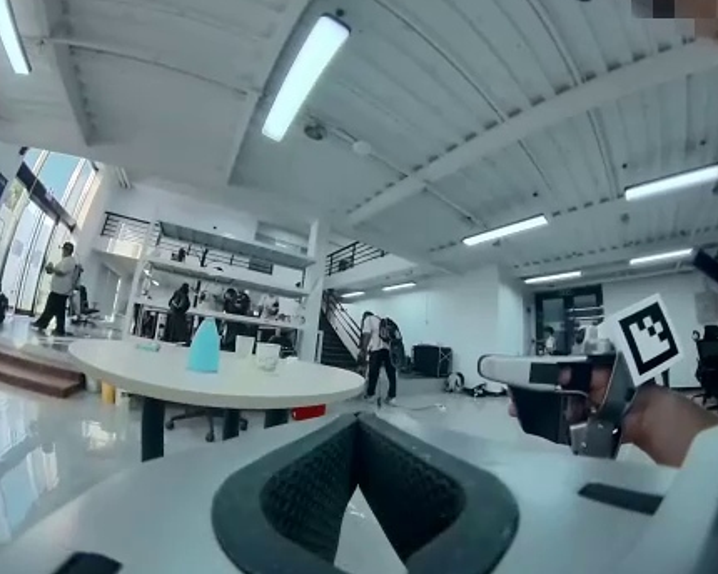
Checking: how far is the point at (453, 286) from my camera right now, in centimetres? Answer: ~545.6cm
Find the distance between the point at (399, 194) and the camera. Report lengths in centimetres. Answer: ~302.6cm
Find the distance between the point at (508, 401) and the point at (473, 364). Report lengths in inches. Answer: ~43.1in
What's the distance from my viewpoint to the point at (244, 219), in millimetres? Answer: ~7508mm
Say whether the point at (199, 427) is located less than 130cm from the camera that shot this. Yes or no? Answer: no
